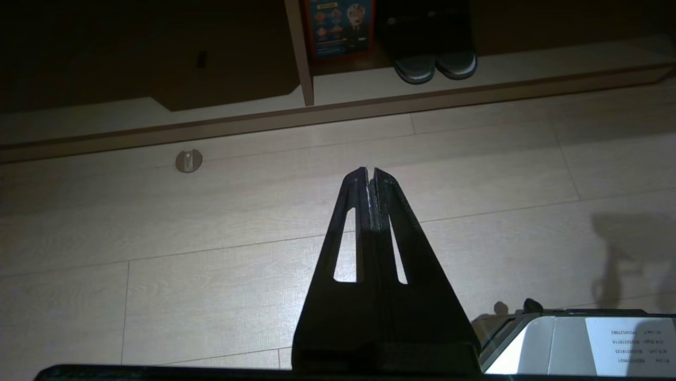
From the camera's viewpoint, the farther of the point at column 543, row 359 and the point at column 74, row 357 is the point at column 74, row 357.
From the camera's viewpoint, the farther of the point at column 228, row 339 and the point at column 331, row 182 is the point at column 331, row 182.
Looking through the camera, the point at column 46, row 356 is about 63.1 centimetres away.
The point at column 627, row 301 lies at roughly 63.6 centimetres from the camera.
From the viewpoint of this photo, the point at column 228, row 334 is 63.2 centimetres away.
